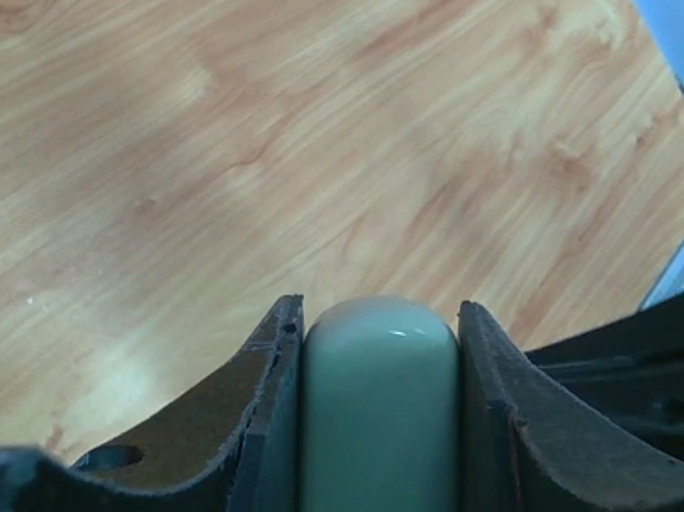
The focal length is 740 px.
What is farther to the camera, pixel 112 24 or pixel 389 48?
pixel 389 48

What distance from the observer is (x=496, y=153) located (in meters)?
0.459

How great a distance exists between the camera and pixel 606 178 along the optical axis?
0.513m

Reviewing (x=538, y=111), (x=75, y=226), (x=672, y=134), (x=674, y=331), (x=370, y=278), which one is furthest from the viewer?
(x=672, y=134)

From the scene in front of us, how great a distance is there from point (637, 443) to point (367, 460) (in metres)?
0.052

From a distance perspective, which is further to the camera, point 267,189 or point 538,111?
point 538,111

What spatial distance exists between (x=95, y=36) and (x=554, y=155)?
0.298 meters

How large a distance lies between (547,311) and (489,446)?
1.295 feet

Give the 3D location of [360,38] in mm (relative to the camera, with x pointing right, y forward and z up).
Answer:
(11, 414, 125)

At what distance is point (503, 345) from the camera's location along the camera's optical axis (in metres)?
0.116

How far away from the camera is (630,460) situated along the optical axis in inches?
2.88

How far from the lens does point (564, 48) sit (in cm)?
50.4

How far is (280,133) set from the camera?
1.252 feet

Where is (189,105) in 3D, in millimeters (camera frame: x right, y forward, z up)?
(-73, 357, 73)

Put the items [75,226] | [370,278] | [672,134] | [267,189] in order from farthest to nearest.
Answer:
[672,134] > [370,278] > [267,189] > [75,226]

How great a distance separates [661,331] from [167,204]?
22.8 cm

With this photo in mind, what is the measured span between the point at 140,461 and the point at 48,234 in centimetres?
26.9

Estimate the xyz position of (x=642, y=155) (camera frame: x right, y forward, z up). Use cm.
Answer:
(22.7, 53.7, 7.6)

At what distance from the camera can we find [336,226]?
1.290 feet

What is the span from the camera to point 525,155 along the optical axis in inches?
18.60

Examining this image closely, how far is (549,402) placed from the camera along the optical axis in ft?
0.304

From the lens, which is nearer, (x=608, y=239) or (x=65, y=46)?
(x=65, y=46)

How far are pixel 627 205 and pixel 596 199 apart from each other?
0.112ft
